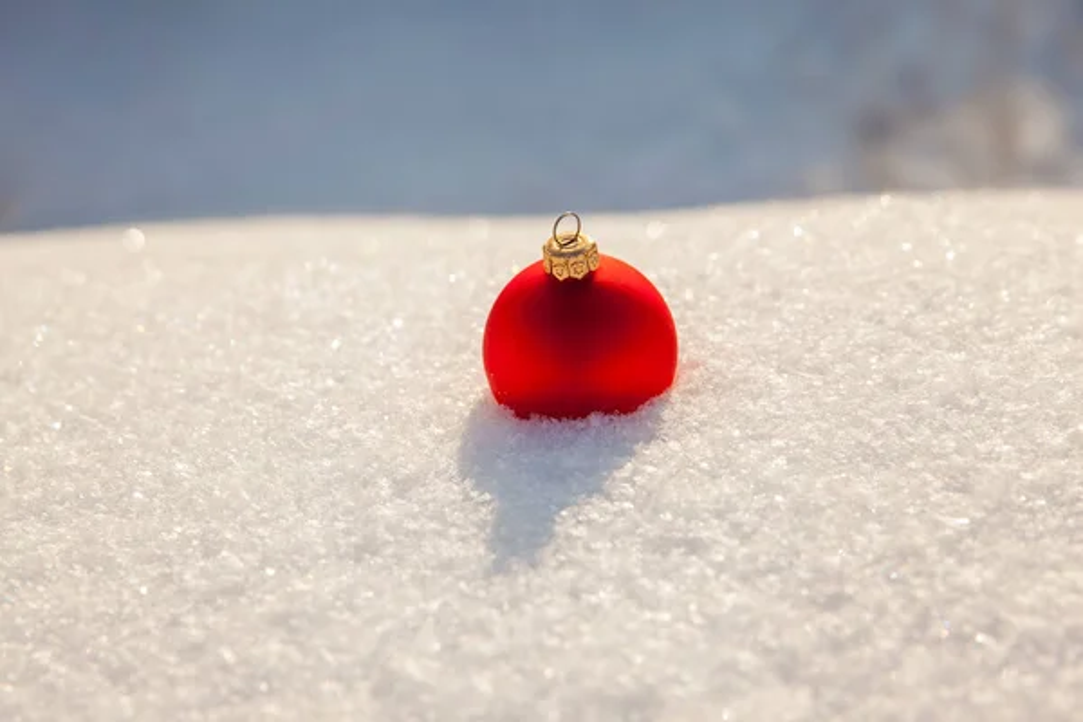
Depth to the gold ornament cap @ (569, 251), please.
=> 50.9cm
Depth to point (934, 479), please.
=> 49.6cm
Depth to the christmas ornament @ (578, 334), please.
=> 50.8cm
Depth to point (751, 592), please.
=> 46.2cm
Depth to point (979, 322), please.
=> 56.9cm
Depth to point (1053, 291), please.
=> 58.5cm
